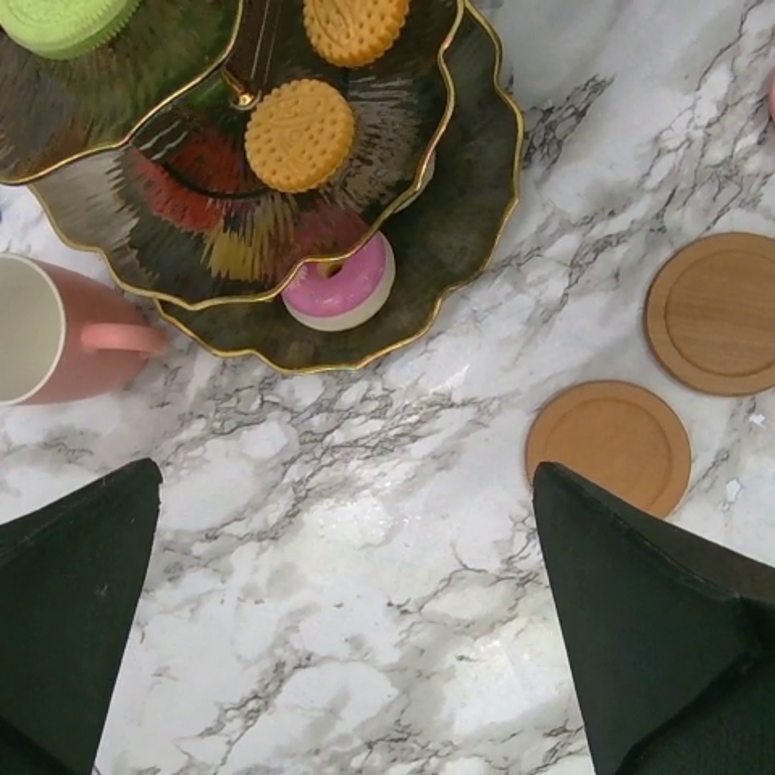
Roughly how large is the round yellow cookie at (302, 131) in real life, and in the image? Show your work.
Physical span ≈ 4.8 cm
Edges: (258, 176), (340, 94)
Span in pixels = √((340 − 258)² + (176 − 94)²) = 116 px
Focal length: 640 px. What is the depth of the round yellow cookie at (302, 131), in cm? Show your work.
Depth = focal length × physical span / span in pixels = 640 × 4.8 / 116 = 26.5 cm
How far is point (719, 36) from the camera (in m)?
0.351
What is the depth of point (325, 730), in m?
0.406
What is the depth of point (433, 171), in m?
0.369
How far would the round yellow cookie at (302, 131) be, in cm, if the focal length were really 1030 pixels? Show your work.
Depth = focal length × physical span / span in pixels = 1030 × 4.8 / 116 = 42.6 cm
